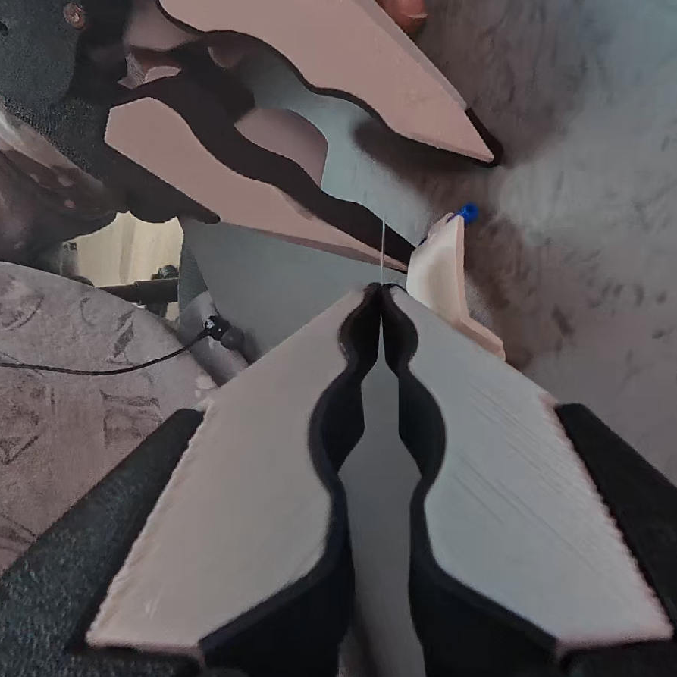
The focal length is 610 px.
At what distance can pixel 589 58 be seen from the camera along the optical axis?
13.8cm

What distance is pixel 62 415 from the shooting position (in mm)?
305

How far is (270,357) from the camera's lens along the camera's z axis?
0.358ft

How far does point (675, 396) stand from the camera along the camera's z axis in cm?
12.8

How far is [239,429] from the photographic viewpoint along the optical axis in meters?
0.09

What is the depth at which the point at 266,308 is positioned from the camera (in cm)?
30.3

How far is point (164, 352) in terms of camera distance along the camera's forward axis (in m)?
0.33

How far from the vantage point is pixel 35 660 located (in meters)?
0.06

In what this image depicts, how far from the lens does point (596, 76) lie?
5.38 inches

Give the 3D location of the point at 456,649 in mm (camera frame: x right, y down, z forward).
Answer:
(14, 37, 72)
